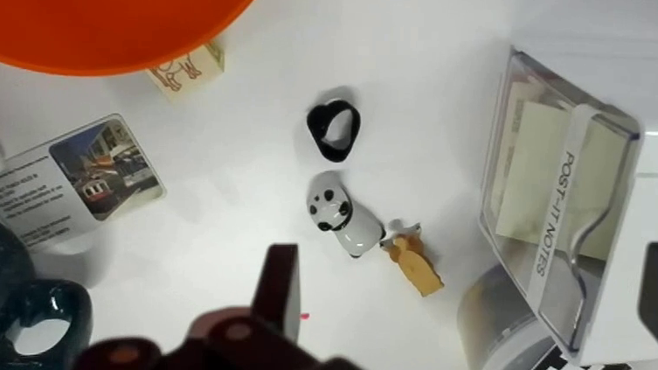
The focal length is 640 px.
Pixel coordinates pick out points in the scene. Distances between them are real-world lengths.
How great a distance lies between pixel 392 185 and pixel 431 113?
1.96 inches

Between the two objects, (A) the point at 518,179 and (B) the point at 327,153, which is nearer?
(A) the point at 518,179

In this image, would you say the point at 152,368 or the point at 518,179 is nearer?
the point at 152,368

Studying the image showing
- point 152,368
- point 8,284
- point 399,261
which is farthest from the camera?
point 399,261

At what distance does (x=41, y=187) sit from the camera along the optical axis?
13.96 inches

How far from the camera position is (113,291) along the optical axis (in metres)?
0.392

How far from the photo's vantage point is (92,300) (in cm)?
39.3

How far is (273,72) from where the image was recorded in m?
0.340

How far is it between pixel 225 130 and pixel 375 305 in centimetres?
15.7

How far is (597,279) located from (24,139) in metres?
0.287

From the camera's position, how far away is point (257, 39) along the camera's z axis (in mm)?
331

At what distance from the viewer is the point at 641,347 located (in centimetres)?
27.1

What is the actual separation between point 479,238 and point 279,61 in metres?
0.173

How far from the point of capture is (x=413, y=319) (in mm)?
433

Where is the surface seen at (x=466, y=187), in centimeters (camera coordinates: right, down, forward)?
(8.4, 0.2, 38.9)

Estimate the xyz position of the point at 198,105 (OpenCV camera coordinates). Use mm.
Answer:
(-69, -42, 344)

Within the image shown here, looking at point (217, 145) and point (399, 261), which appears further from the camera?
point (399, 261)

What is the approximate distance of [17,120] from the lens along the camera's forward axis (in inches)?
13.21

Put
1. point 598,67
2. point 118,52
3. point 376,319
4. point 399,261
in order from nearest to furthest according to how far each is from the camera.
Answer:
point 118,52
point 598,67
point 399,261
point 376,319

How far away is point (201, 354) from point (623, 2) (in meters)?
0.321

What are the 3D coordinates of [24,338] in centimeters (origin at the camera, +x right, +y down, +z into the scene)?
(-18.2, 9.2, 39.3)

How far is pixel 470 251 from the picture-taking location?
1.351 ft

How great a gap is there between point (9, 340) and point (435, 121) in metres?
0.250
